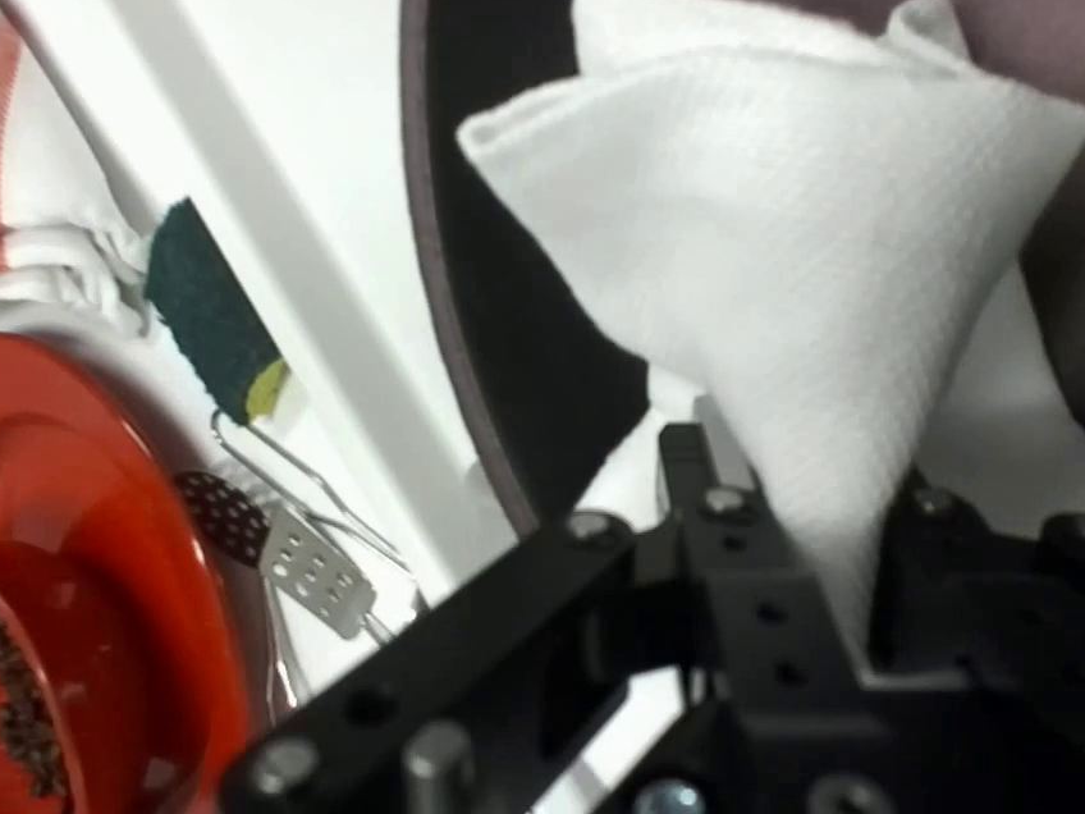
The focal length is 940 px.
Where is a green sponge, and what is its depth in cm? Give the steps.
Position in the image: (227, 344)
Edges: (156, 229), (266, 414)
Size in pixels = √((266 - 156)² + (414 - 229)²) = 215 px
Actual size ≈ 7.2 cm
Distance = focal length · actual size / size in pixels = 940 · 7.2 / 215 = 31.5 cm
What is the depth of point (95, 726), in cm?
35.2
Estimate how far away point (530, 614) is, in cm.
10.4
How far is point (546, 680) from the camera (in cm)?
11.4
